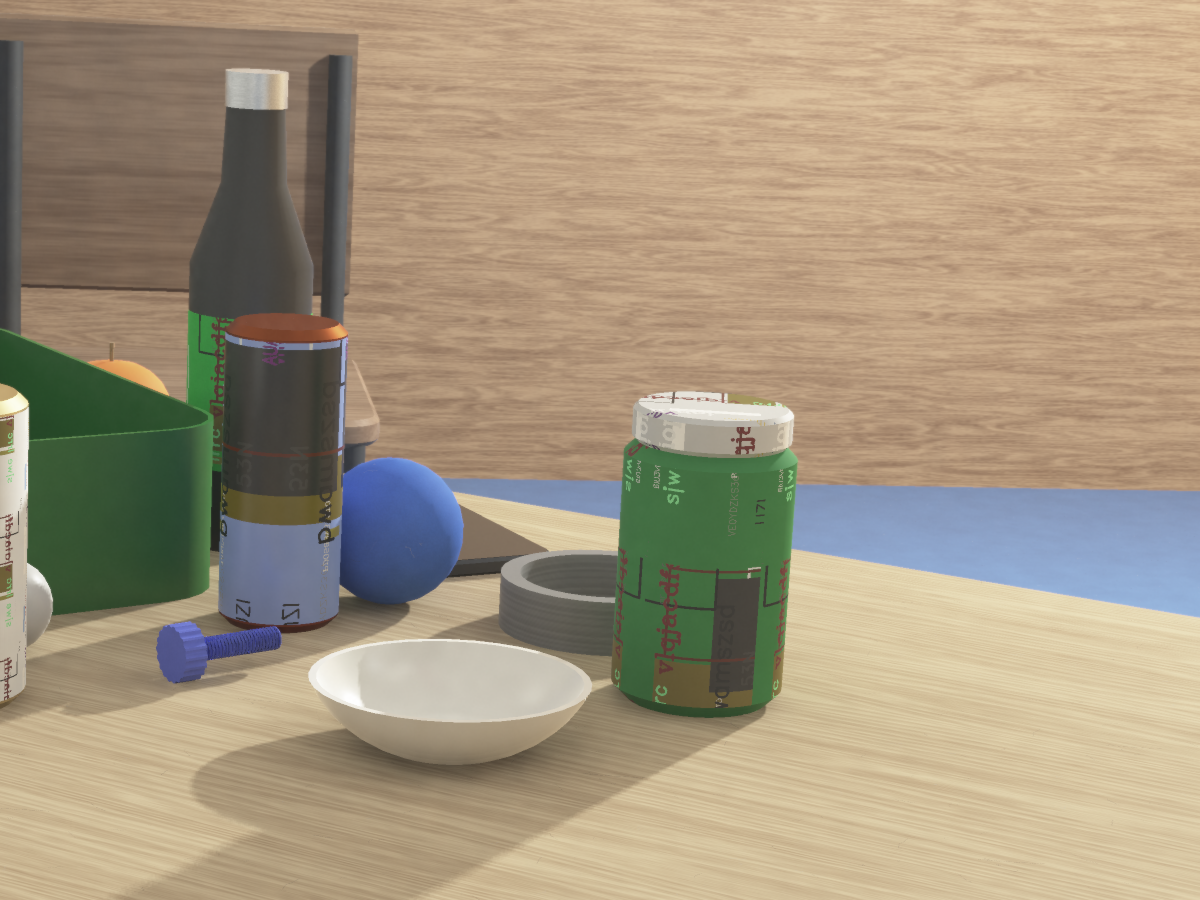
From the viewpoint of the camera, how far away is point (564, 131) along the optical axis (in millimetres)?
4568

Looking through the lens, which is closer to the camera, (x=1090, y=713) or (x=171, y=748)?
(x=171, y=748)

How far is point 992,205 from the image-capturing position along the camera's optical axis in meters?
4.722

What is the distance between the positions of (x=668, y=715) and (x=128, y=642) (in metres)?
0.238

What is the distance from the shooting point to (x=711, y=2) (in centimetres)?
456.2

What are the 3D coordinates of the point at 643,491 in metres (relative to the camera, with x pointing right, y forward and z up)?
(0.017, 1.051, -0.017)

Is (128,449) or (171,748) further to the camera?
(128,449)

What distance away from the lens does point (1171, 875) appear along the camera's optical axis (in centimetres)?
91.5

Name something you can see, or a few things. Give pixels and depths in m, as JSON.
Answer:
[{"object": "ball", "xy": [397, 531], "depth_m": 1.170}, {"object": "can", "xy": [282, 471], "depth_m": 1.130}]

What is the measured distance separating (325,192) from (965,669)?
2080 millimetres

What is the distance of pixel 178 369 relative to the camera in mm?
3037

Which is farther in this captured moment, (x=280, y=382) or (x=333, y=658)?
(x=280, y=382)

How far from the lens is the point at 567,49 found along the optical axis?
4.538 metres

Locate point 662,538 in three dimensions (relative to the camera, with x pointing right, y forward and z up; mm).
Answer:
(25, 1047, -35)

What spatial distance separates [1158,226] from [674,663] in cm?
388.6

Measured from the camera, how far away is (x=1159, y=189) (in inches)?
187.67

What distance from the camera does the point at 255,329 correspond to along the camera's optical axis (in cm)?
112.4

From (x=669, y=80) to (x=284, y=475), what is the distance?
11.545ft
